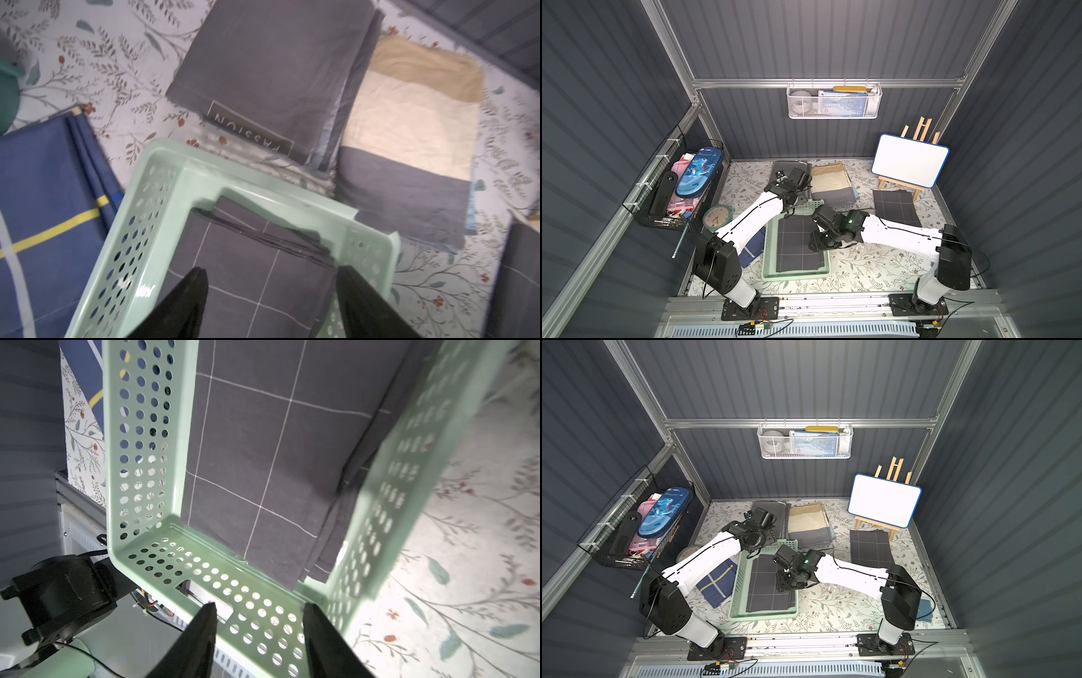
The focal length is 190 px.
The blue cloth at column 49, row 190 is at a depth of 20cm.
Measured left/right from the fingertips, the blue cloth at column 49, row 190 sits 24cm left.
